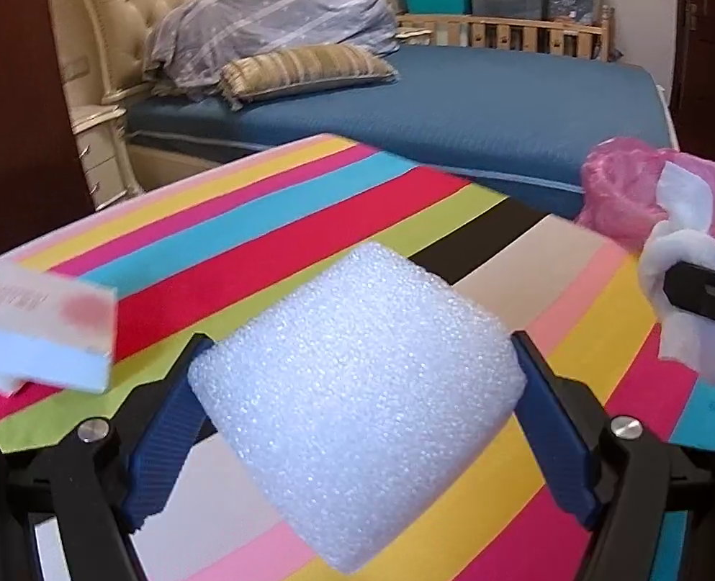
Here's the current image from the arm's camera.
point (100, 350) distance from lens = 21.2 cm
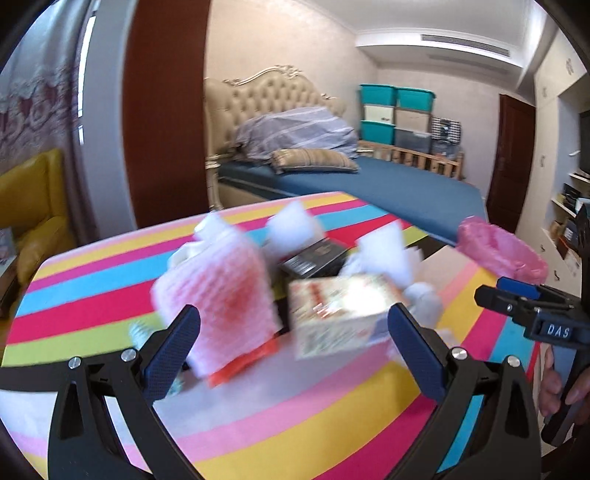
point (199, 390) distance from lens = 15.0 cm
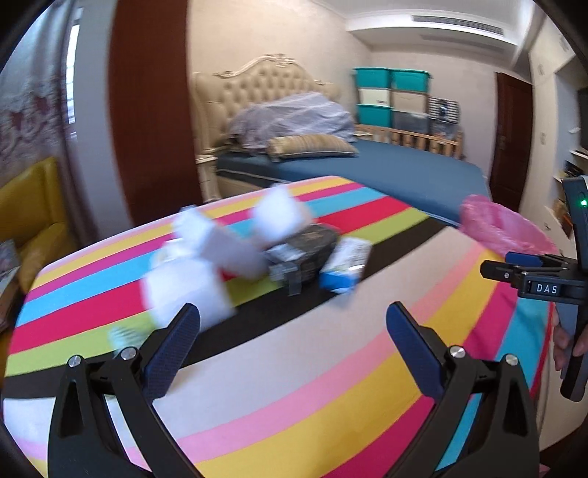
point (373, 247) distance from lens = 29.8 cm
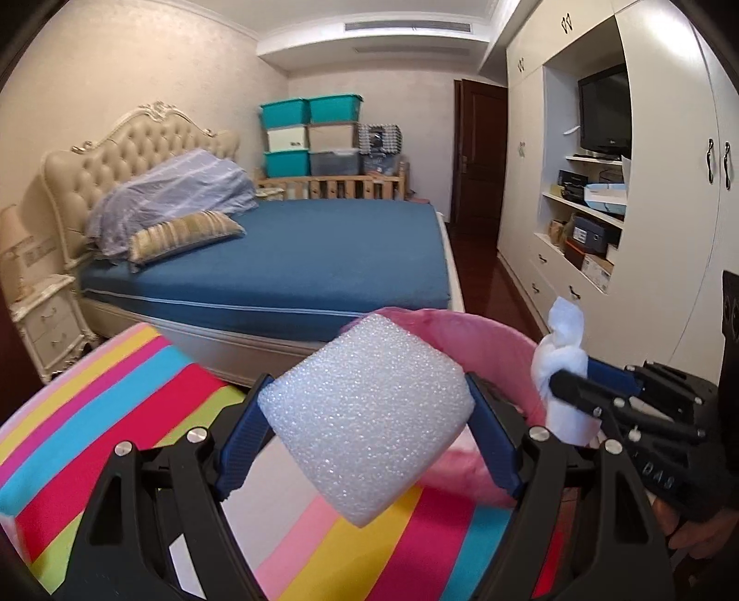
point (321, 112) distance from lens = 260.2 cm
